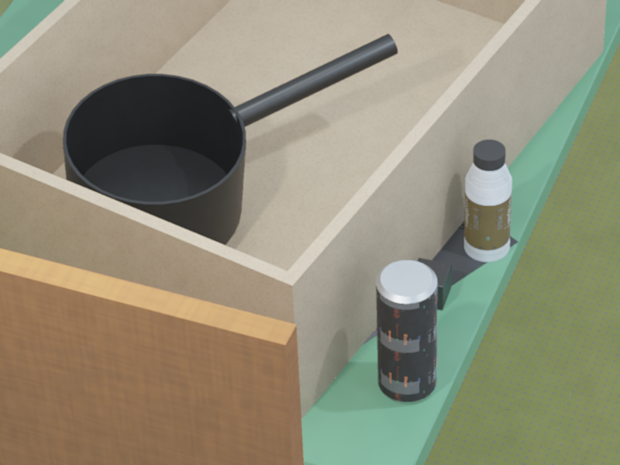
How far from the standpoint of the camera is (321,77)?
7.151 ft

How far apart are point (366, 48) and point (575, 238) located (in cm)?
116.7

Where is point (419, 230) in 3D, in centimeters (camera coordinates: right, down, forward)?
(10.2, -0.2, 214.3)

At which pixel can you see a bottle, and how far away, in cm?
(487, 203), 214.0 cm

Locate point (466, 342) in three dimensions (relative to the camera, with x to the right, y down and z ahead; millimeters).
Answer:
(144, 101, 2117)

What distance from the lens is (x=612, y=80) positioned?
354.9 cm

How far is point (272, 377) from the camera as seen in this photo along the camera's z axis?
155.4 cm

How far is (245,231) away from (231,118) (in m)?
0.119

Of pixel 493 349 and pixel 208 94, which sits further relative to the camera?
pixel 493 349

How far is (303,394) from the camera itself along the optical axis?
2038 mm

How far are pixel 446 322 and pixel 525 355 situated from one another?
3.329 feet

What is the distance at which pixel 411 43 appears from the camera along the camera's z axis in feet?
7.978

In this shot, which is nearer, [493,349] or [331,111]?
[331,111]

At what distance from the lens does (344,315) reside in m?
2.057

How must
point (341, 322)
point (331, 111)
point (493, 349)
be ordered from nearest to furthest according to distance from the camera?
1. point (341, 322)
2. point (331, 111)
3. point (493, 349)

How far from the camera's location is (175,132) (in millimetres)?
2243

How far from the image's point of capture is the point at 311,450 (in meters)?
2.027

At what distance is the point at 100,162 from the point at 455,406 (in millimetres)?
969
